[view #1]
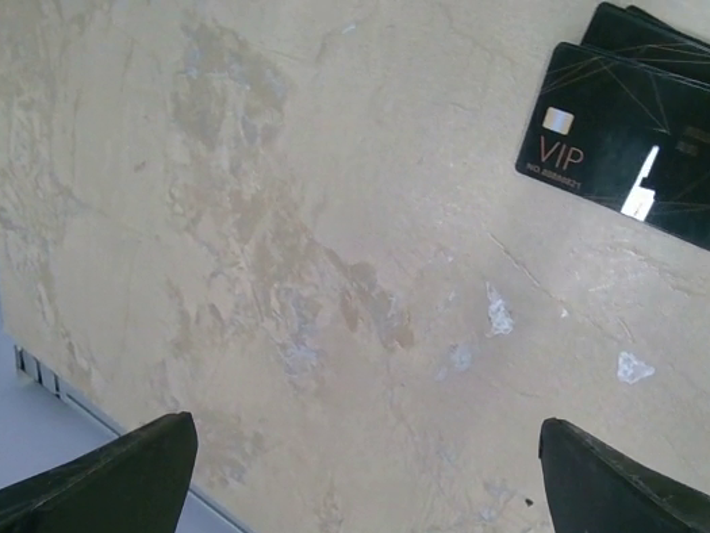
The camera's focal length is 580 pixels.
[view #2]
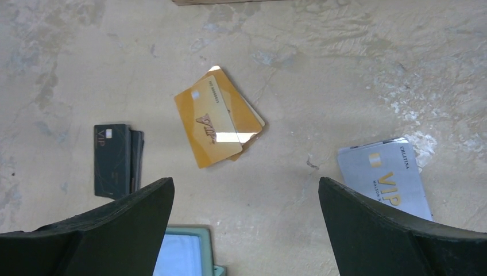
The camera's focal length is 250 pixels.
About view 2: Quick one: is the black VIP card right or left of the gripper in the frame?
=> left
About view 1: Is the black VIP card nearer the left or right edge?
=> right
